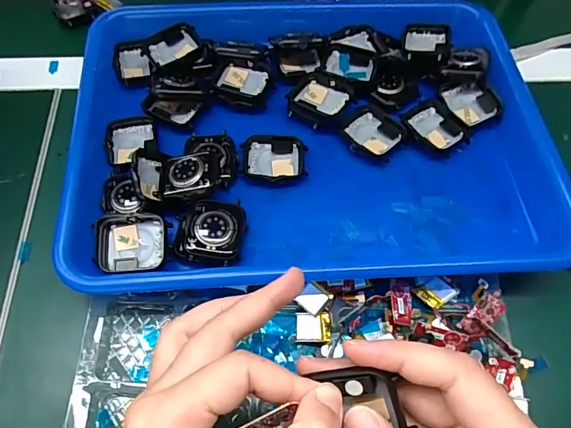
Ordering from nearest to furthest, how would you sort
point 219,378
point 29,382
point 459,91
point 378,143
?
1. point 219,378
2. point 29,382
3. point 378,143
4. point 459,91

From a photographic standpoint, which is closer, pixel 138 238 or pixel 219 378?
pixel 219 378

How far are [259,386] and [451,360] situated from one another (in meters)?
0.07

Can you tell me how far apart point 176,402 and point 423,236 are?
0.21 m

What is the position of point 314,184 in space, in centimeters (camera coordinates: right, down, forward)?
(1.9, -2.0, 30.4)

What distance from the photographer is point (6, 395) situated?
23.5 centimetres

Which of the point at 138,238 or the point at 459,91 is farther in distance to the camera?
the point at 459,91

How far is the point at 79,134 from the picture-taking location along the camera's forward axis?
28.8cm

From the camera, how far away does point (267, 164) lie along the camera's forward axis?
31.0 centimetres

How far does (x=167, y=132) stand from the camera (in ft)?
1.02

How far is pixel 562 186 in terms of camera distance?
0.963 feet

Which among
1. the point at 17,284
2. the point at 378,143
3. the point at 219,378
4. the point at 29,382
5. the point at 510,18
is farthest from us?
the point at 510,18

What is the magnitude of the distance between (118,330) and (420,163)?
0.24 meters

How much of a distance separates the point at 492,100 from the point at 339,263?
0.18 metres

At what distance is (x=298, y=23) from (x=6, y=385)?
362 mm

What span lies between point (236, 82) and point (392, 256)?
178mm

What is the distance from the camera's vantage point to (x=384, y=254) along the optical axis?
28.4cm

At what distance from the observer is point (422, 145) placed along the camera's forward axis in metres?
0.32

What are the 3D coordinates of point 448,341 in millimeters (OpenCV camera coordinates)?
(96, 76, 254)

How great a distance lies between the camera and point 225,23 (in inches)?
15.00

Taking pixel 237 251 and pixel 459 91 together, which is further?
pixel 459 91

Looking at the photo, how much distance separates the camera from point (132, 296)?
0.874 feet

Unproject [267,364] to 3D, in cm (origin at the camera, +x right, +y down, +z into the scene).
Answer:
(-0.7, 5.8, 16.0)
